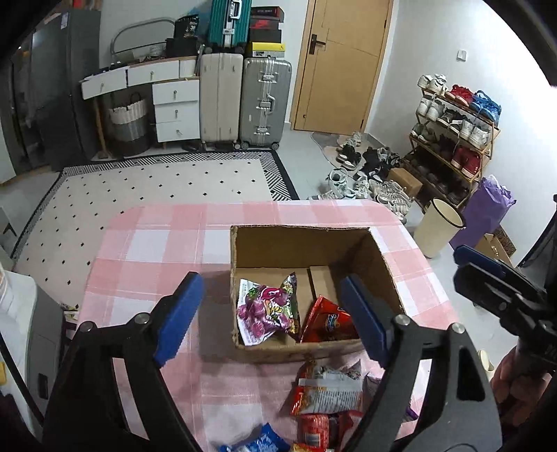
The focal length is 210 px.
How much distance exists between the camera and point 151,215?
40.9cm

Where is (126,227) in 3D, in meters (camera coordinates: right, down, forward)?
(-0.305, 0.020, 0.374)

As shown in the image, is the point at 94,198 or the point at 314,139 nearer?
the point at 94,198

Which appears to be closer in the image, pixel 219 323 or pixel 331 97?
pixel 219 323

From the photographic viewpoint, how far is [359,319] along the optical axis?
93mm

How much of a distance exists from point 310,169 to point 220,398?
1591 mm

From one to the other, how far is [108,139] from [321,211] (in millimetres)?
2051

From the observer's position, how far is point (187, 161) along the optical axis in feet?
4.866

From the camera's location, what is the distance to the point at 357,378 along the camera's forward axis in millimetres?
190

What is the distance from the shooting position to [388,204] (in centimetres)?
129.8

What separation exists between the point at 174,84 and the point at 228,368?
1.678 meters

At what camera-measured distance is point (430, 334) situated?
0.061 meters

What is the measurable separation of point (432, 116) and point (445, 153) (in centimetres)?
30.3

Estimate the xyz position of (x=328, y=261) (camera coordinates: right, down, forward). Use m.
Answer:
(0.090, 0.070, 0.334)

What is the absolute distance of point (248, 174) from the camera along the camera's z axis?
1423 mm

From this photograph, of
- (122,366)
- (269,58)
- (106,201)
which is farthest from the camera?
(269,58)

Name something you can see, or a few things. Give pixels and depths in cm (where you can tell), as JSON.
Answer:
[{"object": "table", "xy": [157, 243], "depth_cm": 35.9}, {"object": "bin", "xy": [439, 226], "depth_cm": 93.4}, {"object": "box", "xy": [303, 243], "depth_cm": 30.0}, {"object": "purple pack", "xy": [266, 309], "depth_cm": 24.4}, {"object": "shoe rack", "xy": [453, 139]}, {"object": "red pack", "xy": [329, 322], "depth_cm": 25.2}]

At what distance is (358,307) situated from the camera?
0.096 metres
